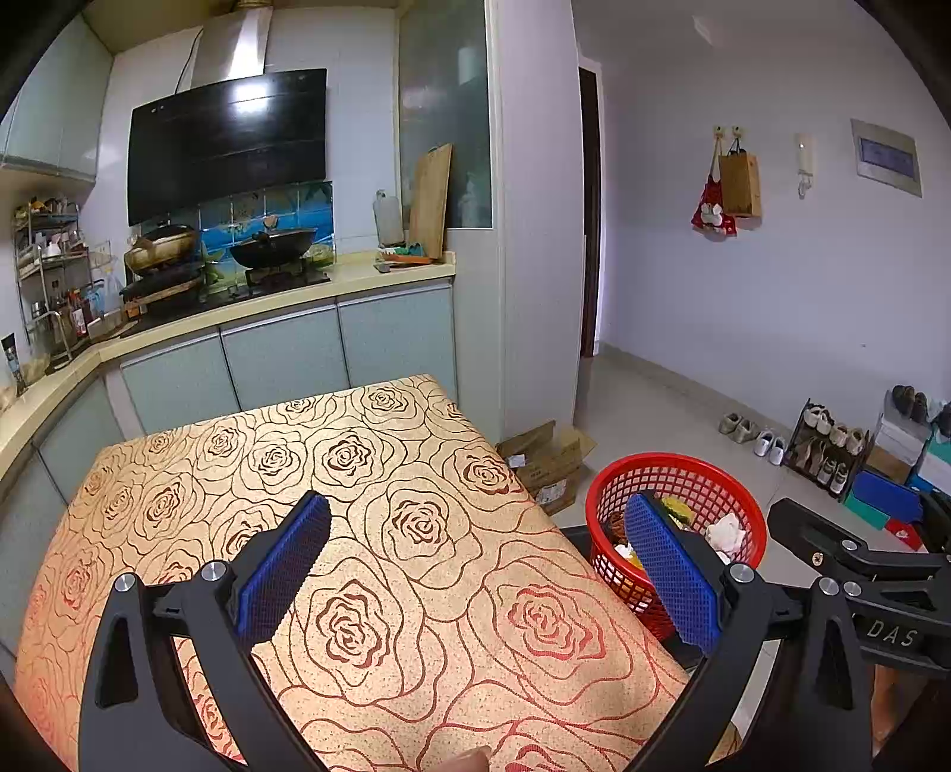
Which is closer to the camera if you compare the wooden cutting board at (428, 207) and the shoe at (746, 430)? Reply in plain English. Out of the wooden cutting board at (428, 207) and the shoe at (746, 430), closest to the camera is the wooden cutting board.
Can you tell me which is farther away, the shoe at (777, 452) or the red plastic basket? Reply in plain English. Depth comparison of the shoe at (777, 452) and the red plastic basket: the farther is the shoe.
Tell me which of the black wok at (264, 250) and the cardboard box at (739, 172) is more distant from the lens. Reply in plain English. Of the black wok at (264, 250) and the cardboard box at (739, 172), the one farther from the camera is the cardboard box.
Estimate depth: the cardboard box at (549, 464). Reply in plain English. In this image, the depth of the cardboard box at (549, 464) is roughly 110.9 centimetres.
